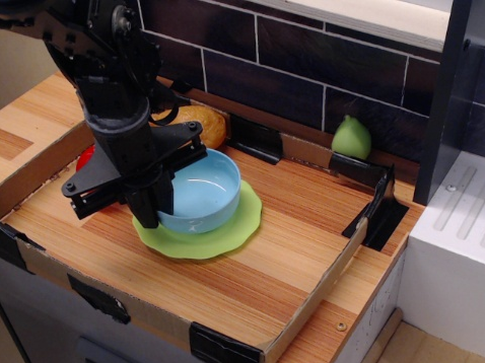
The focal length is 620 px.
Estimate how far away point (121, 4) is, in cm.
32.1
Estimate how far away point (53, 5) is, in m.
0.27
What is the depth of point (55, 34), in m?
0.29
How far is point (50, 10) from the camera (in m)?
0.27
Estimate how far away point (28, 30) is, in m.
0.29
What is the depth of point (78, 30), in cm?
28.3
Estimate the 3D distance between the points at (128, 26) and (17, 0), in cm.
8.3
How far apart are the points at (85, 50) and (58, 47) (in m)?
0.01
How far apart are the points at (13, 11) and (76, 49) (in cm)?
6.7
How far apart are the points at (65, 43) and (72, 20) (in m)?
0.02
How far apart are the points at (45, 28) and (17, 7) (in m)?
0.04
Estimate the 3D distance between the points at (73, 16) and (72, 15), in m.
0.001
